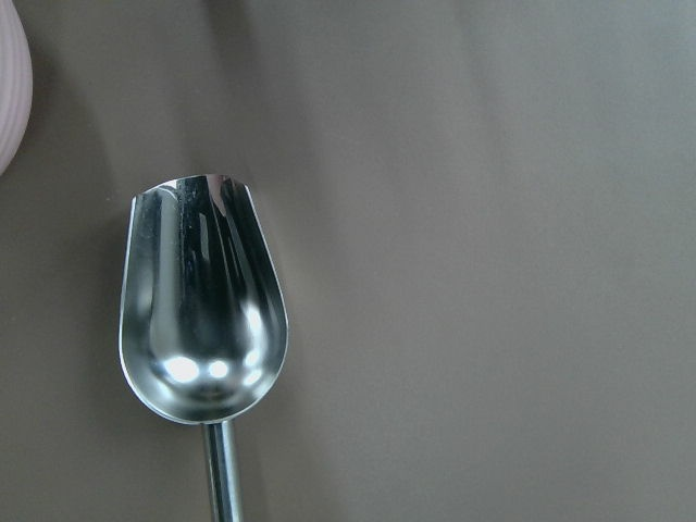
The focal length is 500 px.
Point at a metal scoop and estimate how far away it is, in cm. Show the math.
Pixel: (203, 320)
Opposite edges: (120, 348), (285, 348)
Apparent size = 285 − 120 = 165 px
True size ≈ 9.6 cm
Depth = focal length × true size ÷ apparent size = 500 × 9.6 ÷ 165 = 29.1 cm
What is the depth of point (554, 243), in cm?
33.2
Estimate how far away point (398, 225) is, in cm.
32.9
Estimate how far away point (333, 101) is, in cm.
32.2
